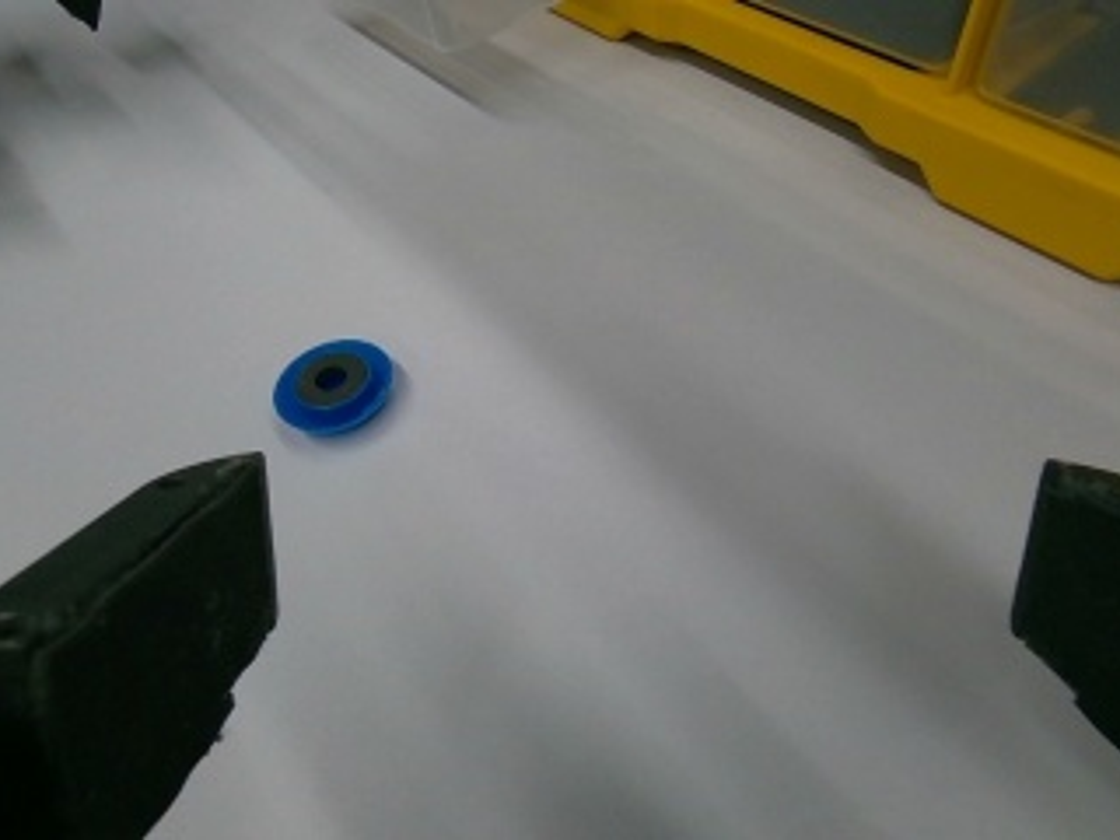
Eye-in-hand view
**Question:** Give me the width of the blue disc, please. Report lengths in inches.
**Answer:** 1.1 inches

**Question:** How far away does the blue disc sit from the point where this was shot in inches?
**Answer:** 7.1 inches

